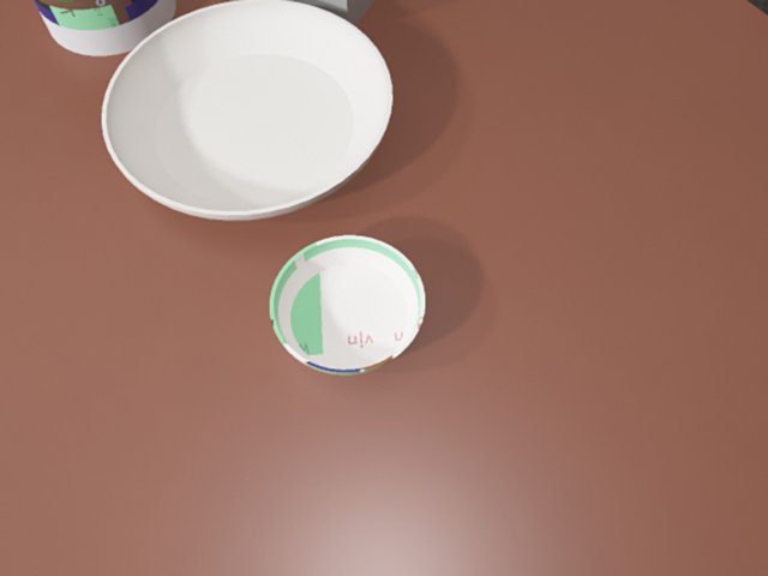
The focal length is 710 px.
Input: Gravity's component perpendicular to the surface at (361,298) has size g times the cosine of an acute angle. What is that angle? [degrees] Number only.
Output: 0
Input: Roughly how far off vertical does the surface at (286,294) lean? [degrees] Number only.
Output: 26
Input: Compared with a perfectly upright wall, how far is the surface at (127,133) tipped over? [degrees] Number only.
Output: 48
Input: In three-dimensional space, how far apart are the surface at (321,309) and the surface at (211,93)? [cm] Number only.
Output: 12.4
